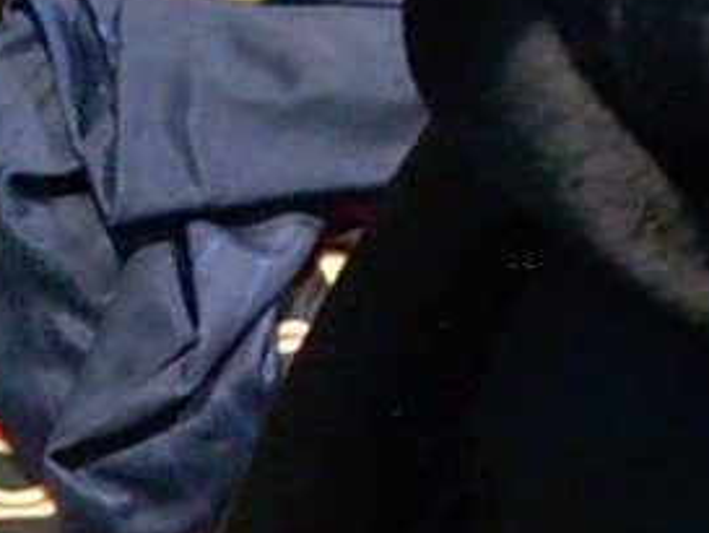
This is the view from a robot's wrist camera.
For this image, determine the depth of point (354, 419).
It's 7.9 cm away.
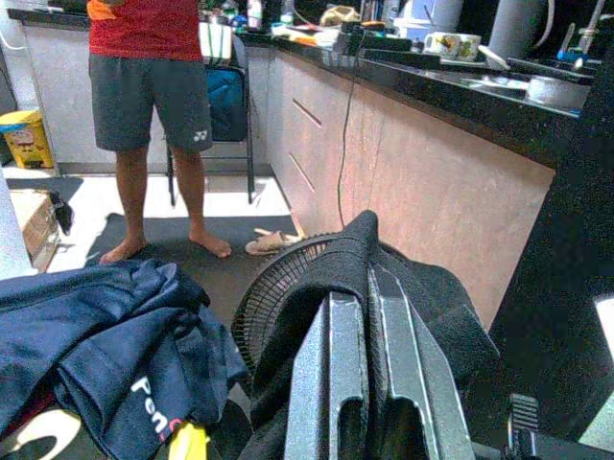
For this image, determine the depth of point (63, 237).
It's 139.3 cm away.
